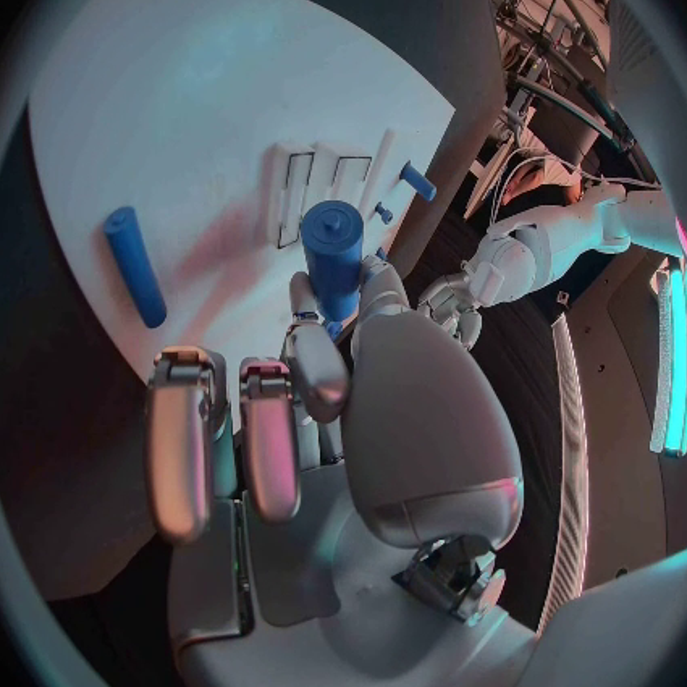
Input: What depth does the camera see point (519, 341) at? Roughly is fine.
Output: 153 cm
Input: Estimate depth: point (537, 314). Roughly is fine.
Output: 192 cm
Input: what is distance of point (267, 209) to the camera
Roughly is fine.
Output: 13 cm
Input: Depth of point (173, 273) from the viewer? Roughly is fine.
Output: 10 cm
